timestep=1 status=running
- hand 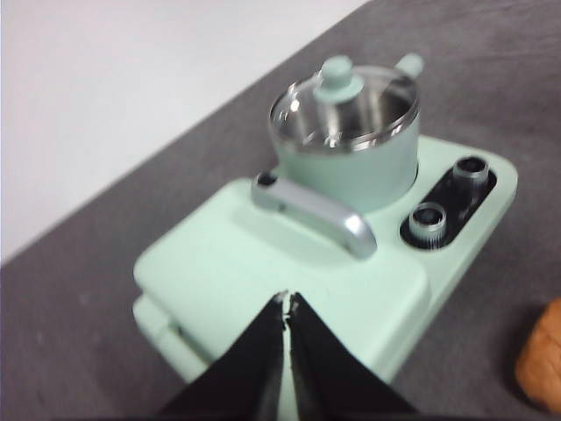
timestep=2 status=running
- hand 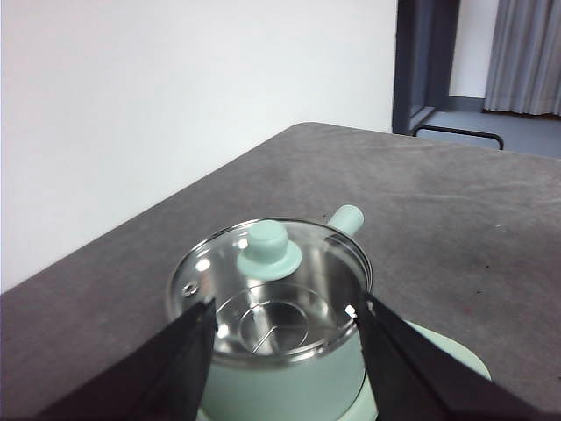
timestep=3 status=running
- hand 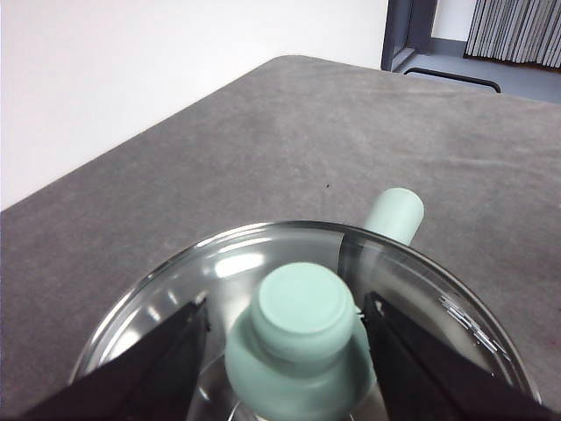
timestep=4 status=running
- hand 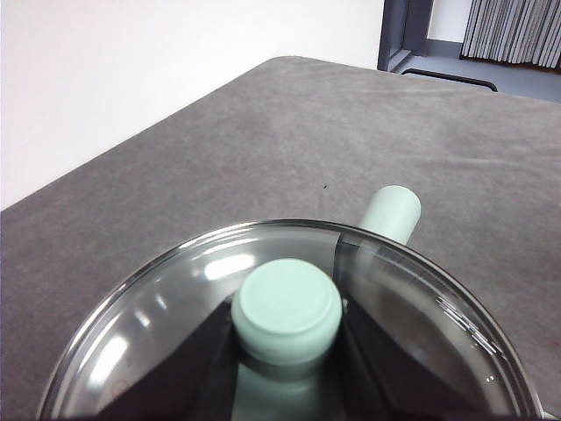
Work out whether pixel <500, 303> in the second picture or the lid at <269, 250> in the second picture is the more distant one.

pixel <500, 303> in the second picture

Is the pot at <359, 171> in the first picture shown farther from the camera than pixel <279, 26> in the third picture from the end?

No.

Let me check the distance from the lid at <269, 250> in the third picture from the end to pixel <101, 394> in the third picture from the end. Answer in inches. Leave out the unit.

8.5

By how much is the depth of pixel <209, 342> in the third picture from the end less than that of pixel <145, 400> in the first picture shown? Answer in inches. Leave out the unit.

11.0

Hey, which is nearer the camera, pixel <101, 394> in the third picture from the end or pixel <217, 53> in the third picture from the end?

pixel <101, 394> in the third picture from the end

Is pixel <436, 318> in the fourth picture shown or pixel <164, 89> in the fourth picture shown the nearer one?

pixel <436, 318> in the fourth picture shown

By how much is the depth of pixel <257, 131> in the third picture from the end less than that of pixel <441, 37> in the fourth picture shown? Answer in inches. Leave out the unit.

80.6

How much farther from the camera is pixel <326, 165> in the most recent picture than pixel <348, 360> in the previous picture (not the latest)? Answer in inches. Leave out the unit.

14.9

